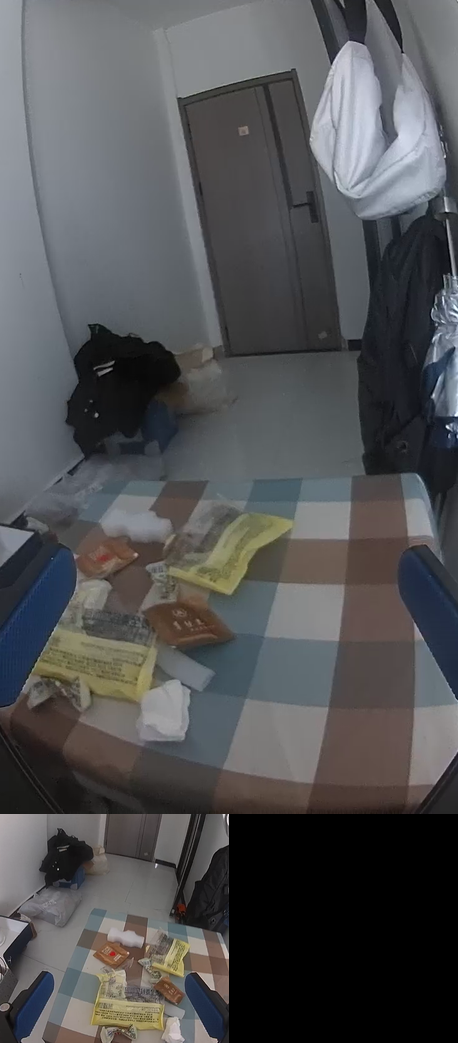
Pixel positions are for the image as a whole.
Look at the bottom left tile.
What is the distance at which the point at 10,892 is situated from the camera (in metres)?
0.90

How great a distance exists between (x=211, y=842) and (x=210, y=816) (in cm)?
24.6

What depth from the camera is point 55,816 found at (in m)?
1.05

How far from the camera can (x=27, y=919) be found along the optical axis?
0.84 meters

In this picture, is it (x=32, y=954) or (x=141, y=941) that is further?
(x=32, y=954)

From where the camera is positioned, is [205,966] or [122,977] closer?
[122,977]

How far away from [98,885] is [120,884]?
0.24 meters

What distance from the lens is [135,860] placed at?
2.32m

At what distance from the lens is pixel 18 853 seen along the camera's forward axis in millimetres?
838

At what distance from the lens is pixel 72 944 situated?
0.92m

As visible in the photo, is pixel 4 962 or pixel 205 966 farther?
pixel 4 962

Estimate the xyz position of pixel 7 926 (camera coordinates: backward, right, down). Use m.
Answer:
(-0.782, -0.655, -0.012)

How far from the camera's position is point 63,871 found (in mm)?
1033

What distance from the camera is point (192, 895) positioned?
0.77 metres

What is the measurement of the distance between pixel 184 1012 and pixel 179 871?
215.2 centimetres

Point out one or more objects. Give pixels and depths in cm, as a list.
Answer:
- white foam block [126, 939]: 37.8 cm
- checked table [214, 960]: 36.9 cm
- twisted candy wrapper [109, 1035]: 21.3 cm
- big yellow wrapper [129, 1013]: 25.0 cm
- crumpled tissue [173, 1032]: 21.7 cm

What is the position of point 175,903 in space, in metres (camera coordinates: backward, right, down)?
(-1.150, 0.475, -0.199)

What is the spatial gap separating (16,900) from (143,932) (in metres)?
1.01
